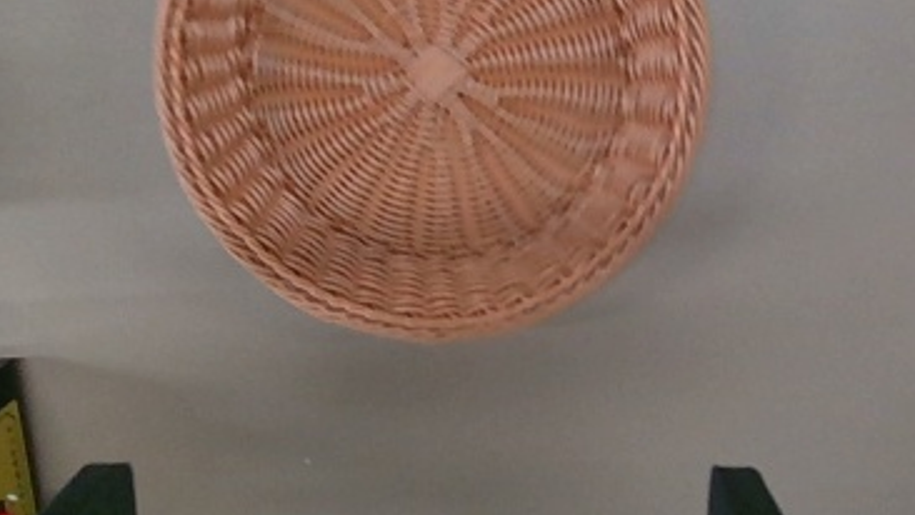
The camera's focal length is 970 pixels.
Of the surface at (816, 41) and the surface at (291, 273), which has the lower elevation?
surface at (816, 41)

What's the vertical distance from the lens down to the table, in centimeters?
56.9

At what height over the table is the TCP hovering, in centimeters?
41.6

